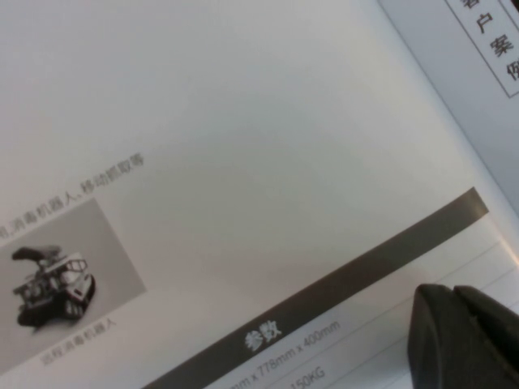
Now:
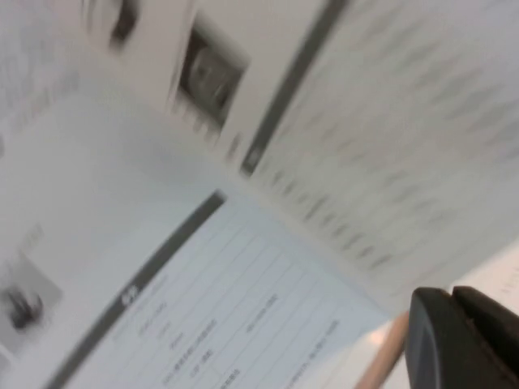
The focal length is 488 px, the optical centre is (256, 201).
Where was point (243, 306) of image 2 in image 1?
out of view
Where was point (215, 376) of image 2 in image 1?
out of view
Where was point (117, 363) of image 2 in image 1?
out of view
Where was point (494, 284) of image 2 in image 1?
out of view
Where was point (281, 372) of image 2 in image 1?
out of view
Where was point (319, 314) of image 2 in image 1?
out of view
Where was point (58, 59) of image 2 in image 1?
out of view
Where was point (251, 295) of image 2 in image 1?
out of view
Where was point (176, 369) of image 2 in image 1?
out of view
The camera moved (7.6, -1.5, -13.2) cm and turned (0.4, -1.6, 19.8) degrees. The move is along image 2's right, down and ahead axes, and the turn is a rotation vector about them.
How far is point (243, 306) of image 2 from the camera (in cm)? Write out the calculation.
Same point in image 1: out of view, so can't triangulate
Estimated depth ≈ 25.9 cm
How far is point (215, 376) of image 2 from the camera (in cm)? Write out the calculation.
Same point in image 1: out of view, so can't triangulate
Estimated depth ≈ 25.3 cm
